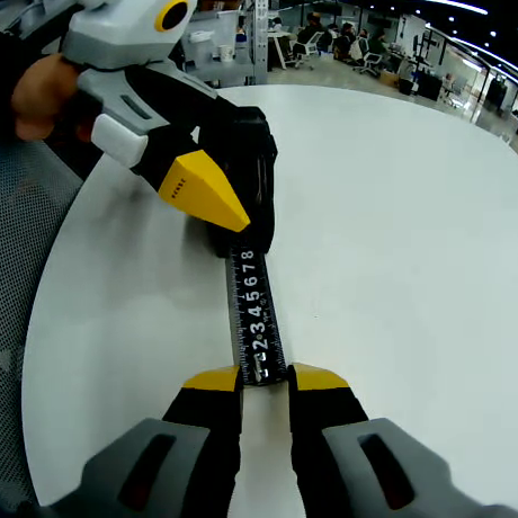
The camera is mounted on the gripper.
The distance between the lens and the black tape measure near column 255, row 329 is 12.5 centimeters.
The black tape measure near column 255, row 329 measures 2.4 centimeters across.
